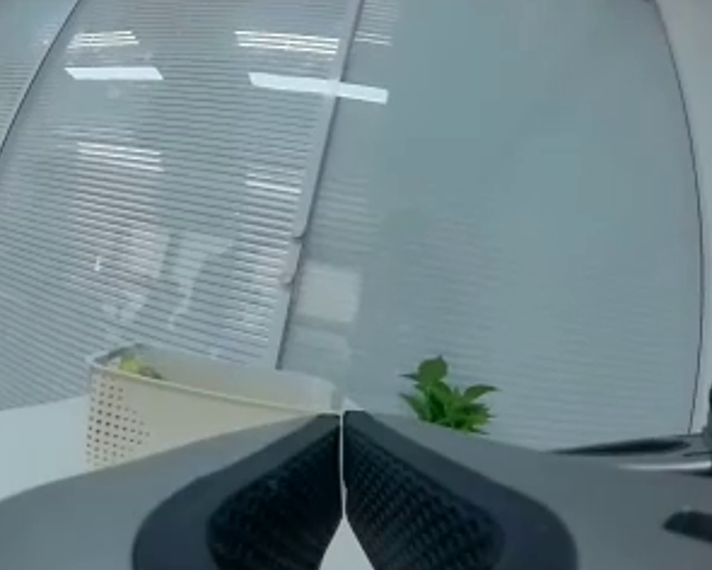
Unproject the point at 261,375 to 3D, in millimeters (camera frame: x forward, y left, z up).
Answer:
(653, 172, -169)

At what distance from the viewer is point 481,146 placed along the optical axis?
843mm

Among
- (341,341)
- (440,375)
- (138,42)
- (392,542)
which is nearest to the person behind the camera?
(392,542)

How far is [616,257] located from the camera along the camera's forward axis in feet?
2.647

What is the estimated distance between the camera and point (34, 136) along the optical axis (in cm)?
86.5

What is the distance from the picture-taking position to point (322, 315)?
802 mm

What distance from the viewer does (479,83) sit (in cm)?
86.4

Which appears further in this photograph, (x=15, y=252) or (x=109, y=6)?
(x=109, y=6)

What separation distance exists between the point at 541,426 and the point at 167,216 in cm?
101.8

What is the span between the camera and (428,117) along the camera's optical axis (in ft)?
2.801

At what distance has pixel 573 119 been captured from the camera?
850 mm

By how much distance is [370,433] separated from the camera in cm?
10.0

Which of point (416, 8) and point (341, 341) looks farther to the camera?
point (416, 8)

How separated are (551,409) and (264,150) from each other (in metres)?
0.919

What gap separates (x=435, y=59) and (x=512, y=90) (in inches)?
8.99

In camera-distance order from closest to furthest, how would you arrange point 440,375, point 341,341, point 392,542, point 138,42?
1. point 392,542
2. point 440,375
3. point 341,341
4. point 138,42

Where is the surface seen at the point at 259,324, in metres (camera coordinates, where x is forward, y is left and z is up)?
(0.793, 0.214, -0.091)

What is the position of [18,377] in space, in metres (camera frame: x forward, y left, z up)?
(0.780, 0.928, -0.282)

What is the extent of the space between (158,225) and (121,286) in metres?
0.177

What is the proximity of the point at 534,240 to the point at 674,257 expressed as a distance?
435 millimetres

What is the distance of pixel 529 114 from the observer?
0.852m

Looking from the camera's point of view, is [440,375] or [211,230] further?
[211,230]

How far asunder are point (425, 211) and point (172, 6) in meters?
1.070
